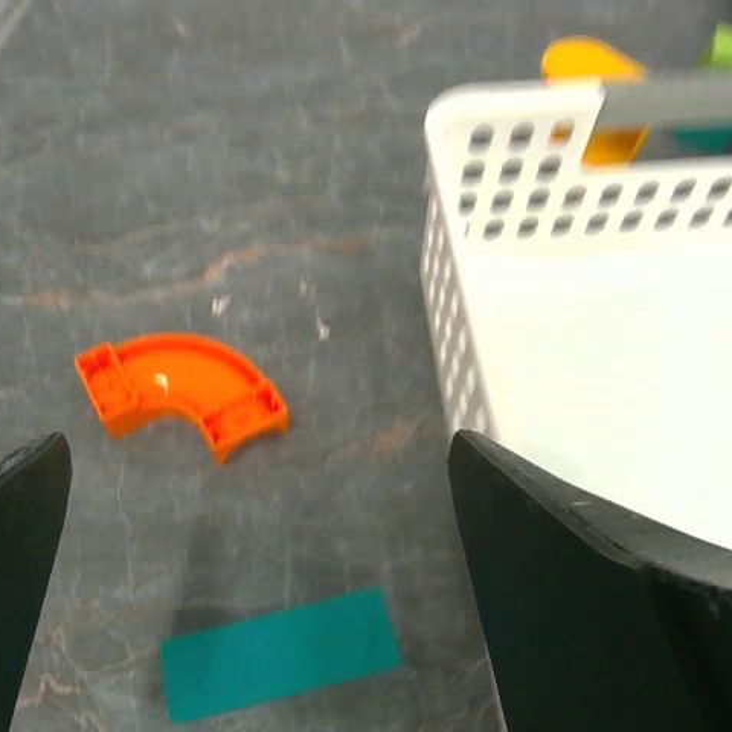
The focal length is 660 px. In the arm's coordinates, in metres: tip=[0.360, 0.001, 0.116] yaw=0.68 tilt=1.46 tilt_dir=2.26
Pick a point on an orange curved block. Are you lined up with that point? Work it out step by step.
Orange curved block: at (170, 374)
Going straight down, the gripper lands at: (277, 576)
Offset right in the image ≈ -0.042 m
Offset up in the image ≈ 0.077 m
Image right, in the arm's axes = (cos(yaw), sin(yaw)) = (cos(0.68), sin(0.68)) = (0.778, 0.629)
Image up, in the arm's axes = (-sin(yaw), cos(yaw)) = (-0.629, 0.778)
Move = offset right × image right + offset up × image up = -0.042 × (0.778, 0.629) + 0.077 × (-0.629, 0.778) = (-0.081, 0.033) m
Goal = tip + move = (0.360, 0.001) + (-0.081, 0.033) = (0.279, 0.034) m
Distance to move = √((-0.081)² + 0.033²) = 0.087 m
Lined up (within 0.02 m)? 0.087 ≥ 0.02, so no
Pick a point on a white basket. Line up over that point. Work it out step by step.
White basket: at (664, 301)
Going straight down, the gripper lands at: (277, 576)
Offset right in the image ≈ 0.167 m
Offset up in the image ≈ 0.112 m
Image right, in the arm's axes = (cos(yaw), sin(yaw)) = (cos(0.68), sin(0.68)) = (0.778, 0.629)
Image up, in the arm's axes = (-sin(yaw), cos(yaw)) = (-0.629, 0.778)
Move = offset right × image right + offset up × image up = 0.167 × (0.778, 0.629) + 0.112 × (-0.629, 0.778) = (0.059, 0.192) m
Goal = tip + move = (0.360, 0.001) + (0.059, 0.192) = (0.419, 0.193) m
Distance to move = √(0.059² + 0.192²) = 0.201 m
Lined up before moving (within 0.02 m)? 0.201 ≥ 0.02, so no
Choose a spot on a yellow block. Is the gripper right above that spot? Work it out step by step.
Yellow block: at (578, 57)
Going straight down, the gripper lands at: (277, 576)
Offset right in the image ≈ 0.150 m
Offset up in the image ≈ 0.235 m
Image right, in the arm's axes = (cos(yaw), sin(yaw)) = (cos(0.68), sin(0.68)) = (0.778, 0.629)
Image up, in the arm's axes = (-sin(yaw), cos(yaw)) = (-0.629, 0.778)
Move = offset right × image right + offset up × image up = 0.150 × (0.778, 0.629) + 0.235 × (-0.629, 0.778) = (-0.031, 0.277) m
Goal = tip + move = (0.360, 0.001) + (-0.031, 0.277) = (0.329, 0.278) m
Distance to move = √((-0.031)² + 0.277²) = 0.279 m
Lined up (within 0.02 m)? 0.279 ≥ 0.02, so no
